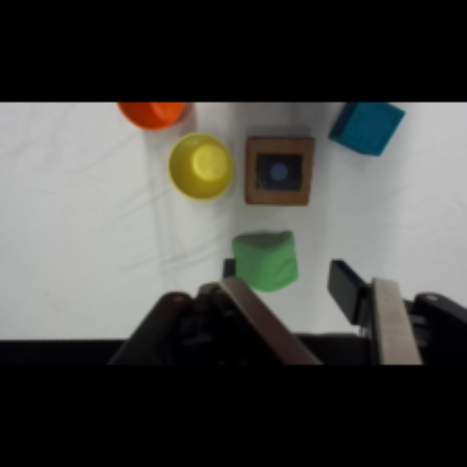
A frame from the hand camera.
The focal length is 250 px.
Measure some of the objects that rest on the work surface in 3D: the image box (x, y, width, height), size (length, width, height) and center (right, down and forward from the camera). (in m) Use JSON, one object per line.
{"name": "yellow cup", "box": [169, 133, 64, 67], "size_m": [0.079, 0.073, 0.068], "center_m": [-0.040, -0.089, 0.343]}
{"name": "green block", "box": [231, 233, 67, 59], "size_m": [0.097, 0.080, 0.041], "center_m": [0.050, 0.045, 0.398]}

